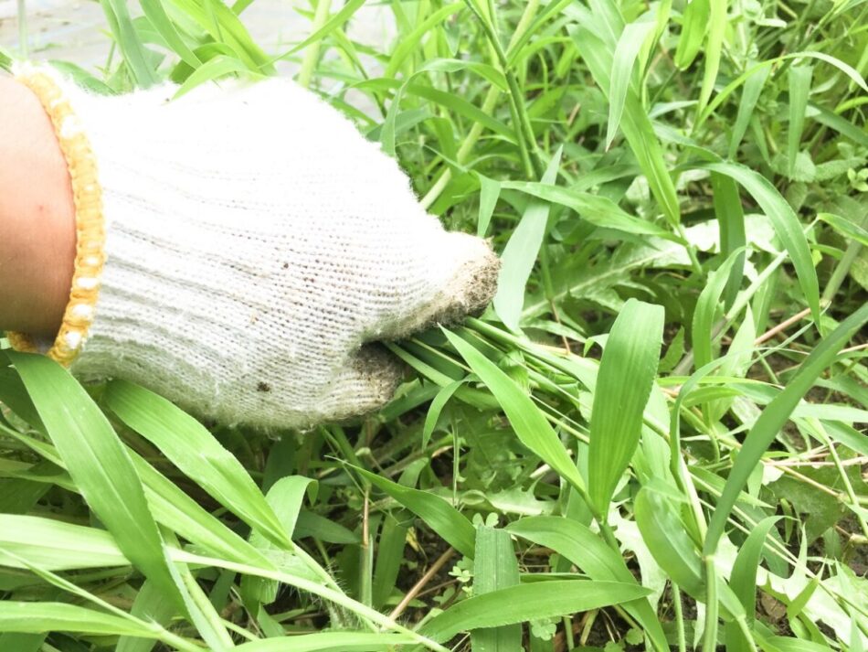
Let's figure out how wide the white knit glove is.
A) 111 mm B) 238 mm C) 162 mm D) 75 mm
-> A
Let's figure out how wide the broad grass leaf near (97, 464) is.
-> 16 mm
How far does the knitted glove cuff extend at its longest?
A) 364 mm B) 177 mm C) 86 mm
-> C
Measure how far the broad grass leaf near (97, 464) and the knitted glove cuff near (83, 219) are from each other.
A) 77 mm B) 10 mm C) 38 mm D) 19 mm
-> A
Which of the broad grass leaf near (97, 464) and the white knit glove is at the greater distance from the camera?
A) the white knit glove B) the broad grass leaf
-> A
